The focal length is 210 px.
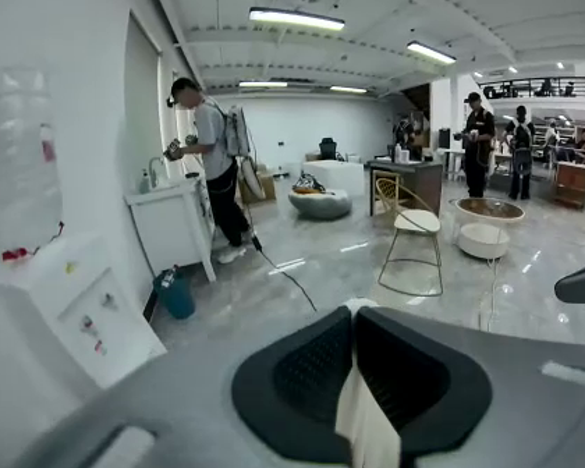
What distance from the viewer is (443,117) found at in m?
3.54

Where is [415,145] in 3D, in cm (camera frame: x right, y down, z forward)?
(301.7, -219.8, 428.1)

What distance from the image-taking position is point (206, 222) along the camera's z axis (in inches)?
78.25

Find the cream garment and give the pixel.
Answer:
(368, 424)

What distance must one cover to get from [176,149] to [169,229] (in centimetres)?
56.5

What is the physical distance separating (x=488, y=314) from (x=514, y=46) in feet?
13.75

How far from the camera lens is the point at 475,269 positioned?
3.995ft

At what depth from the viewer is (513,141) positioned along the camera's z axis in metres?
1.92

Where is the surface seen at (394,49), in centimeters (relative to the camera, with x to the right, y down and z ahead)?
(171.3, -340.7, 262.3)

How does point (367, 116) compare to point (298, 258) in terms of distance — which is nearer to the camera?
point (298, 258)

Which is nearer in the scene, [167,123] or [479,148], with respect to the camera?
[479,148]

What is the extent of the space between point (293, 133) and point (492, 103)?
5696 millimetres

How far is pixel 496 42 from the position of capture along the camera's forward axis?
1328mm

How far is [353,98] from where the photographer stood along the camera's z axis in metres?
4.78

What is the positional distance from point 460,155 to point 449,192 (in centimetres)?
116.7

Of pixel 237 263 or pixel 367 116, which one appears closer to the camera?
pixel 237 263

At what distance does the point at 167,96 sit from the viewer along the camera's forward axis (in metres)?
2.60

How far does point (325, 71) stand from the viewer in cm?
400.1
